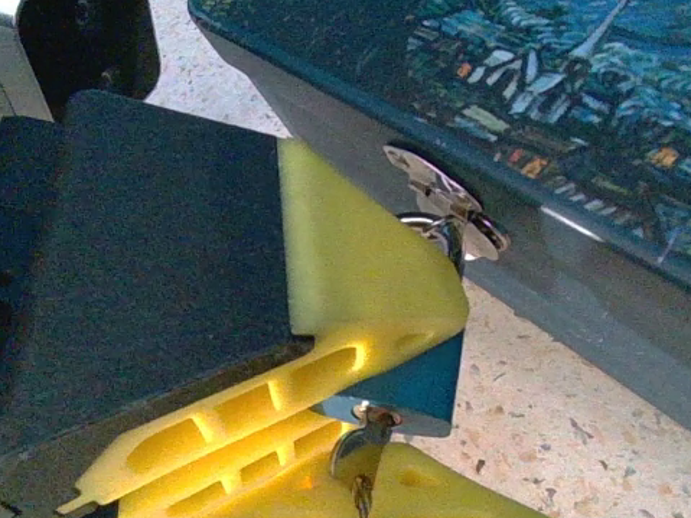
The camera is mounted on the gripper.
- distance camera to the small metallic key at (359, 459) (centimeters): 8
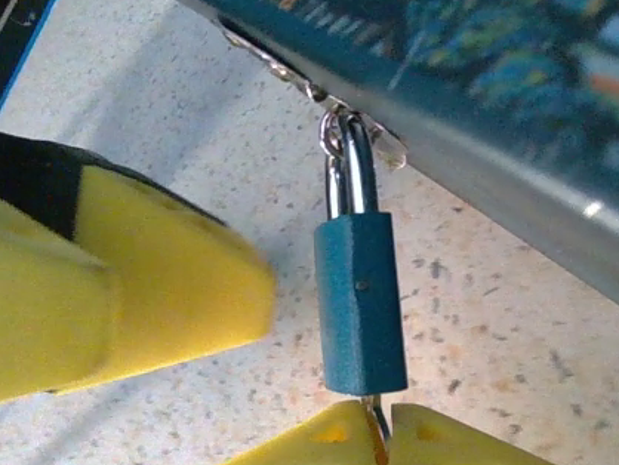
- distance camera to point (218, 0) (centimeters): 10
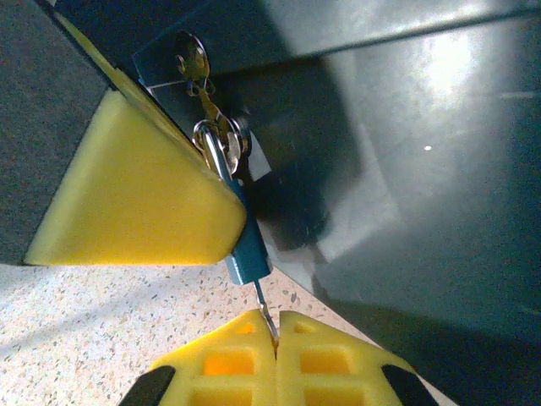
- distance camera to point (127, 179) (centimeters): 6
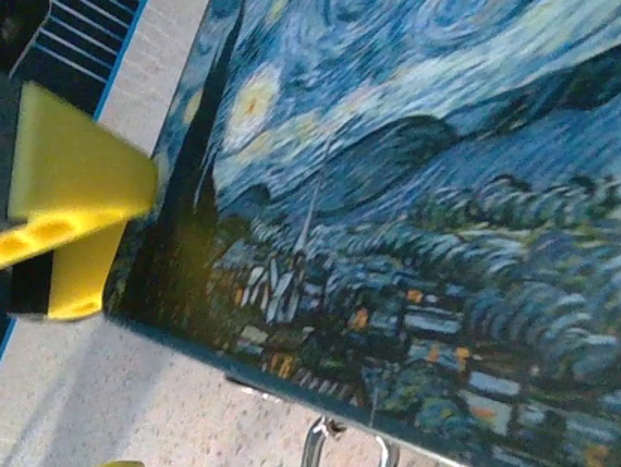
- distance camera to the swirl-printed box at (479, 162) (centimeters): 8
